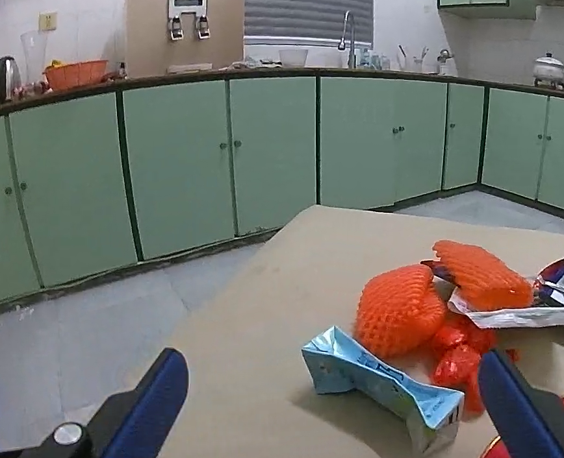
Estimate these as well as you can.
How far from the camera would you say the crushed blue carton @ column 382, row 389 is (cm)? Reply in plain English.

The depth is 24.5 cm.

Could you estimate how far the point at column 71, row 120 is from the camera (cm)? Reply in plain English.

127.5 cm or so.

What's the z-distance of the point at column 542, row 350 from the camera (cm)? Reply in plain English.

Its depth is about 30.1 cm.

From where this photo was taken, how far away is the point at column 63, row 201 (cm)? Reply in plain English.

Roughly 134.7 cm.

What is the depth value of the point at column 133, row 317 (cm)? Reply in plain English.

132.6 cm.

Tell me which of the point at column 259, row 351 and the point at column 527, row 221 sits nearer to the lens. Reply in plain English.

That would be the point at column 259, row 351.

